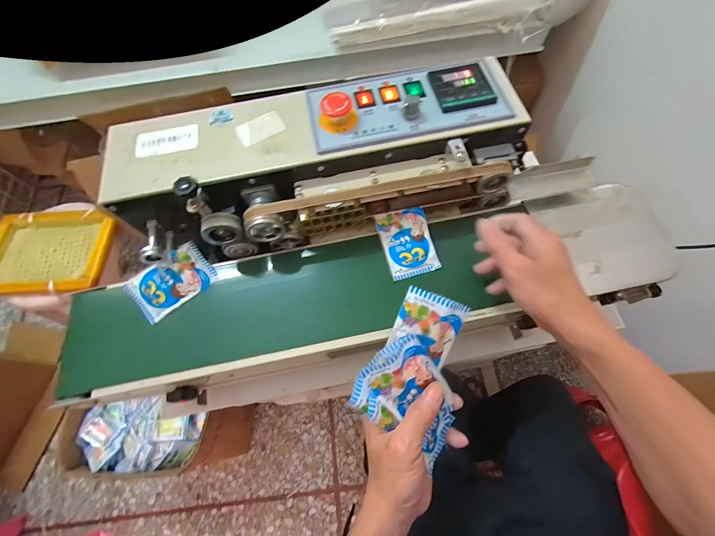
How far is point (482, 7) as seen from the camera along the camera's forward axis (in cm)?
78.3

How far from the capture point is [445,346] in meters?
0.306

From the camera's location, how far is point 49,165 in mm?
1482

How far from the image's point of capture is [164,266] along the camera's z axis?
42.0cm

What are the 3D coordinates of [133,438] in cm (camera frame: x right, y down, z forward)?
(-52.2, 39.9, 73.0)

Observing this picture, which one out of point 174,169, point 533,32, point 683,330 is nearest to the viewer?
point 174,169

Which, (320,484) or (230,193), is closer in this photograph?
(230,193)

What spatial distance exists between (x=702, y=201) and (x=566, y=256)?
64.7 centimetres

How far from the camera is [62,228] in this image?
922 mm

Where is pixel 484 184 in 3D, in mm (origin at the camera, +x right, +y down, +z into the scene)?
(168, -111, 413)

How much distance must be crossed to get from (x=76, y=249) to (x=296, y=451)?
3.010ft

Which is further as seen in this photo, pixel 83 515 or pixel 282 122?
pixel 83 515

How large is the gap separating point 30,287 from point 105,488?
695 millimetres

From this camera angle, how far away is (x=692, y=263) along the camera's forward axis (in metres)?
0.694

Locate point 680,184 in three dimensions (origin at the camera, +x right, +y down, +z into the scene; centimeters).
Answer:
(73.7, -19.0, 71.3)

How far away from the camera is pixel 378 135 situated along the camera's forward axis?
390 millimetres

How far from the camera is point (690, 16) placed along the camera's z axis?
57.9cm

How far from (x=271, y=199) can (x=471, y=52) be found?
83.6cm

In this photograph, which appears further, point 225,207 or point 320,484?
point 320,484

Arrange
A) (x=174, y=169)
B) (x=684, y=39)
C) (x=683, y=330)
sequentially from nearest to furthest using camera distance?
(x=174, y=169), (x=684, y=39), (x=683, y=330)

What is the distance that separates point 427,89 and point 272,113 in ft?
0.688

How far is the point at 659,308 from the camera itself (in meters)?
0.807

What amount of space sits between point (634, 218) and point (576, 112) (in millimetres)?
818
